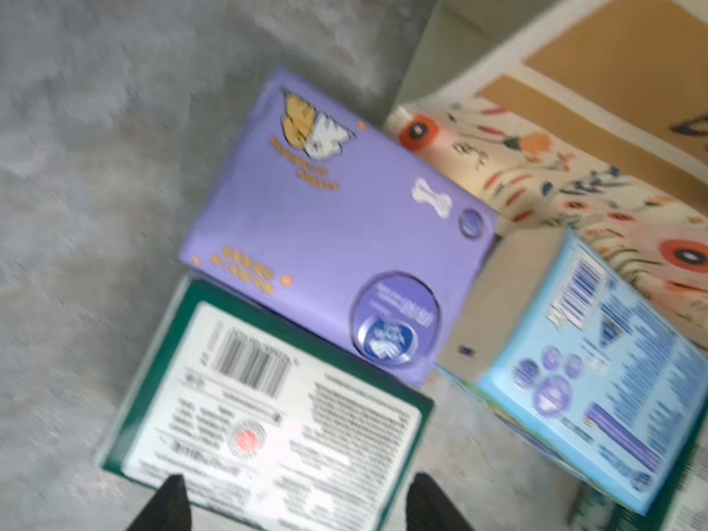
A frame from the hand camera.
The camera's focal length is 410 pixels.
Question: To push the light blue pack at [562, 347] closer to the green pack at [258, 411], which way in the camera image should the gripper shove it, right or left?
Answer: left

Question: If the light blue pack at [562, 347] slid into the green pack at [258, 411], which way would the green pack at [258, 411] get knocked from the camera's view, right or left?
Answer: left

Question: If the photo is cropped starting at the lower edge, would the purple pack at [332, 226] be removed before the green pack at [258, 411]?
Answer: no

